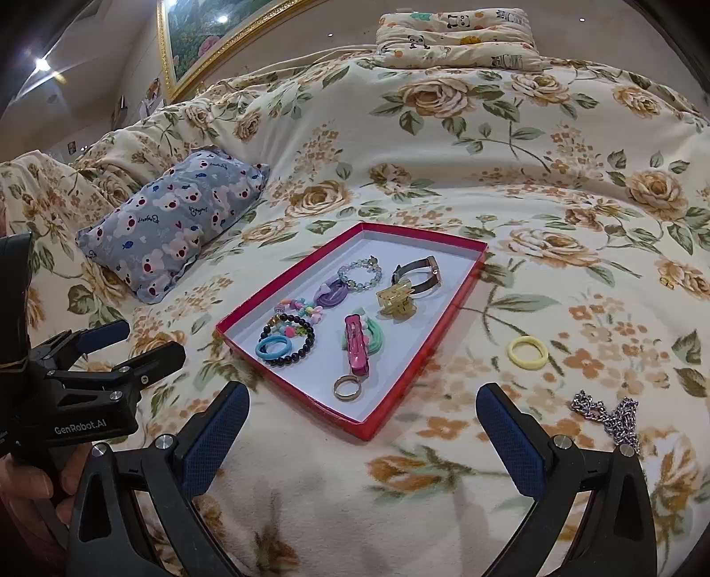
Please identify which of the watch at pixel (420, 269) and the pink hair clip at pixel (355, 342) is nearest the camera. The pink hair clip sits closer.
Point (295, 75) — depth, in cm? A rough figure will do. I'd estimate 68 cm.
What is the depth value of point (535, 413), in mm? Roughly 153 mm.
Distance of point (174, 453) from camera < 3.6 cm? Nope.
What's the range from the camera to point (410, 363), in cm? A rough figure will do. 20 cm.
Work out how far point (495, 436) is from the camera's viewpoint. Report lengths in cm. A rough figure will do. It's roughly 9 cm from the lens.
